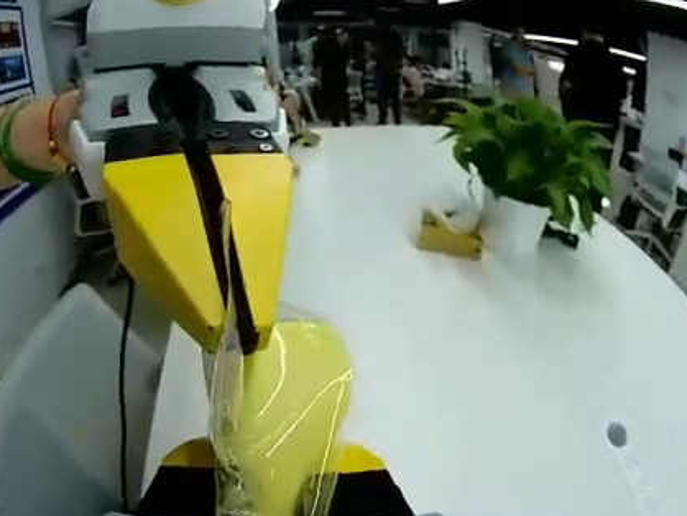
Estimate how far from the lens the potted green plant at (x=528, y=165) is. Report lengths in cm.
50.6 cm
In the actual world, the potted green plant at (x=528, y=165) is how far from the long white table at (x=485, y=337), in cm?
28.4 cm
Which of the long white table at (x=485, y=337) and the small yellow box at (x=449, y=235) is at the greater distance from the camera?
The small yellow box
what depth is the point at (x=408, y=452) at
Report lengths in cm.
33.3 cm
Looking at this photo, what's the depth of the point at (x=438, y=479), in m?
0.304 m
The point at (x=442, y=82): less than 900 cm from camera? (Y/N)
Y
